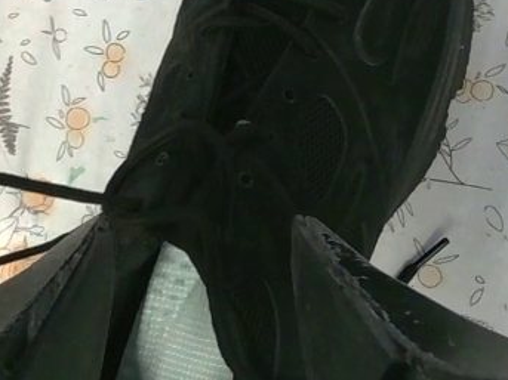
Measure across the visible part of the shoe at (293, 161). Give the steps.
Real size ≈ 9.4 cm
Opposite edges: (147, 104), (401, 203)
Size in the image = sqrt((401 - 147)^2 + (203 - 104)^2) = 273 px
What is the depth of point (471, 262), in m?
0.251
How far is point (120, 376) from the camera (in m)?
0.208
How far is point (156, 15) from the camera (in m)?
0.295
